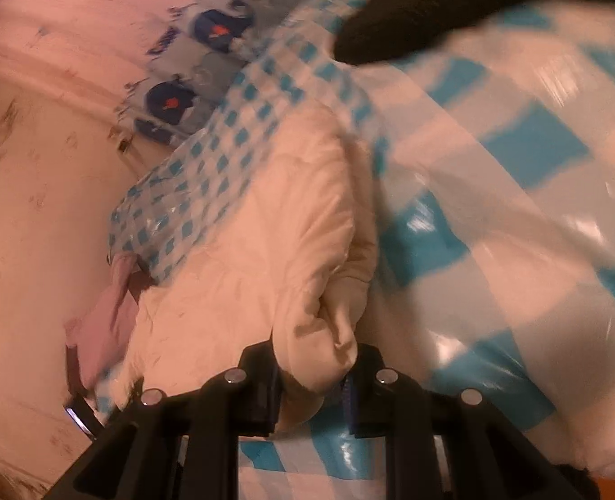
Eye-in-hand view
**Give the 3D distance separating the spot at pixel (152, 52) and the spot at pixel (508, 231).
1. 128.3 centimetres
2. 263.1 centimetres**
1.

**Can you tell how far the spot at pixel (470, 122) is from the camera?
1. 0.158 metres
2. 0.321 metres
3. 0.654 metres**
1.

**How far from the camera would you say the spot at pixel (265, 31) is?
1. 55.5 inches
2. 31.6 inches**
2.

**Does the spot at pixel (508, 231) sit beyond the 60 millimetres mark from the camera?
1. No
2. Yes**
2.

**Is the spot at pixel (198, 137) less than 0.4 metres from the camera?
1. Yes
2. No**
2.

